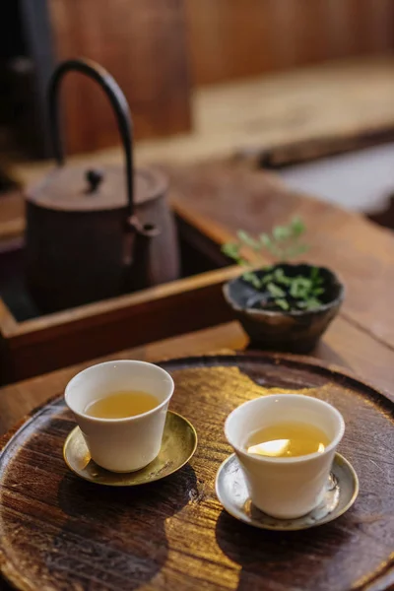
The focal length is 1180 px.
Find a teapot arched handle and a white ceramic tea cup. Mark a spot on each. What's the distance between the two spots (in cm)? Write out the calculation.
Teapot arched handle: pixel (115, 103), depth ≈ 106.1 cm
White ceramic tea cup: pixel (291, 472), depth ≈ 73.9 cm
Difference across the image ≈ 31.2 cm
Depth difference = 106.1 − 73.9 = 32.2 cm
Total distance = √(difference across the image² + depth difference²) = √(31.2² + 32.2²) = 44.8 cm
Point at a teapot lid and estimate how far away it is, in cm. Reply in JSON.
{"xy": [95, 188], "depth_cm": 111.5}
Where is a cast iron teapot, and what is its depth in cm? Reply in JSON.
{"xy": [97, 217], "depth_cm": 108.1}
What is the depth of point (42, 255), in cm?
112.3
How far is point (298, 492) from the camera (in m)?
0.747
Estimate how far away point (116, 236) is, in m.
1.089
